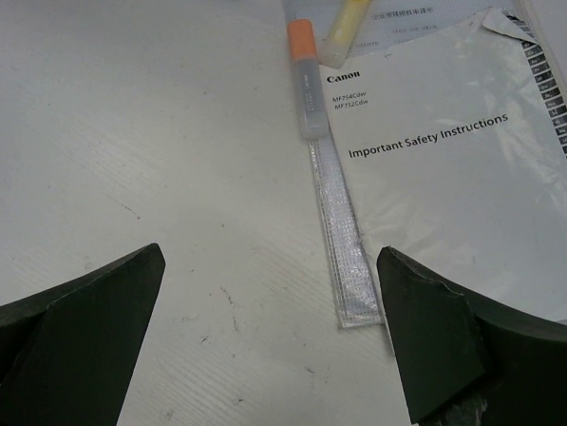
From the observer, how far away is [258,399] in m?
0.27

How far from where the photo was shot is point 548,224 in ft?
0.92

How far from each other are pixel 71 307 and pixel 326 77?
0.31 meters

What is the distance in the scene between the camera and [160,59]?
1.195 feet

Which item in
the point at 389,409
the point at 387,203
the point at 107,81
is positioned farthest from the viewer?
the point at 107,81

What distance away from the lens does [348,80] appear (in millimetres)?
342

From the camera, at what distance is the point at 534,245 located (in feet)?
0.92

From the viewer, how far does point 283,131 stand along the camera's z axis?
333 mm

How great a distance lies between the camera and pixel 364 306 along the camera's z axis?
0.919 feet

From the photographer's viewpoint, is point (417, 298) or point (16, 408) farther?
point (417, 298)

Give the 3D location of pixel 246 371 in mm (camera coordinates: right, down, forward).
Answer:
(-27, 117, 273)

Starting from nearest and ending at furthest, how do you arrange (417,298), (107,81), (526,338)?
1. (526,338)
2. (417,298)
3. (107,81)

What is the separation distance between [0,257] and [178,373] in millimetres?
182

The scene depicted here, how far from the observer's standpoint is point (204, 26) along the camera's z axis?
374 mm

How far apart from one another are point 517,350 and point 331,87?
0.31m

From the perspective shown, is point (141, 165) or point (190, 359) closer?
point (190, 359)

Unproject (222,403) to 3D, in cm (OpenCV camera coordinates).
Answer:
(-4.4, 13.8, 26.7)

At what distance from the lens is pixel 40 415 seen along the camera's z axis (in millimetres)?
79

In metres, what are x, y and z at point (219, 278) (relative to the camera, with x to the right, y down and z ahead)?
(-0.050, 0.052, 0.295)

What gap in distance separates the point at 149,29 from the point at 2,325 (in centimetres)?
37.7

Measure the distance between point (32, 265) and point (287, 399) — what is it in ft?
0.76

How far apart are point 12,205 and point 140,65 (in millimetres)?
174
